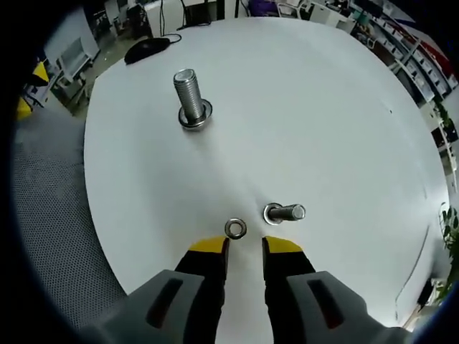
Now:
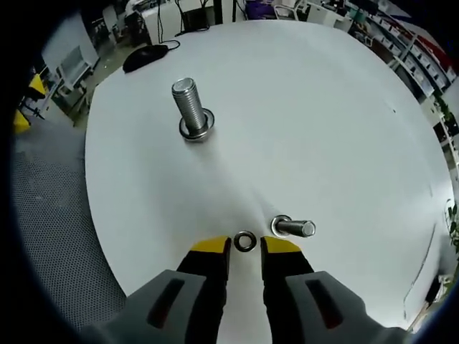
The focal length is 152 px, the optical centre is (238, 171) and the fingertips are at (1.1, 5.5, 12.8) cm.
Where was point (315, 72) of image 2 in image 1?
[313, 70]
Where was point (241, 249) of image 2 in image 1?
[232, 236]
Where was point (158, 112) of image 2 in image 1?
[158, 103]
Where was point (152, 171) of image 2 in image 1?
[150, 159]
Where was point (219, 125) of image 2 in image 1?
[217, 116]
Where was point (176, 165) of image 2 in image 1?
[173, 153]
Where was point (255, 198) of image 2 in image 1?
[250, 190]
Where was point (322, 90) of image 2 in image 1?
[319, 87]
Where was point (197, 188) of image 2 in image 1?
[193, 176]
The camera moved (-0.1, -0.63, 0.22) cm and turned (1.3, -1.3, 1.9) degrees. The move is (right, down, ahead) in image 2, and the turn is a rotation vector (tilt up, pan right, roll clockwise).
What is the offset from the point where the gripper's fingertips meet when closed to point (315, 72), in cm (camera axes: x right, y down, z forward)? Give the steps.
Same point in image 1: (313, 70)
Lens distortion: too large to triangulate
Depth by eye ~ 19.9 cm
Right of the camera ~ 13.3 cm
Down from the camera ~ -17.2 cm
From the fingertips = (right, down, depth) - fingertips = (13.3, -17.2, 19.9) - (1.1, 5.5, 12.8) = (12.2, -22.7, 7.1) cm
Is that point where the fingertips would close? no
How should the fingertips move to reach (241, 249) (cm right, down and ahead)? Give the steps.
Same point in image 1: (232, 236)
Lens distortion: small
Corrected for the turn = (232, 236) rotated by (-1.3, 1.3, -1.9) degrees = (238, 240)
Shift in y = 240 - 249 = -9 px, too small to triangulate
Depth by eye ~ 11.8 cm
Right of the camera ~ 0.3 cm
Down from the camera ~ 6.7 cm
From the fingertips = (right, down, depth) - fingertips = (0.3, 6.7, 11.8) - (1.1, 5.5, 12.8) = (-0.8, 1.2, -1.0) cm
Is that point where the fingertips would close? maybe
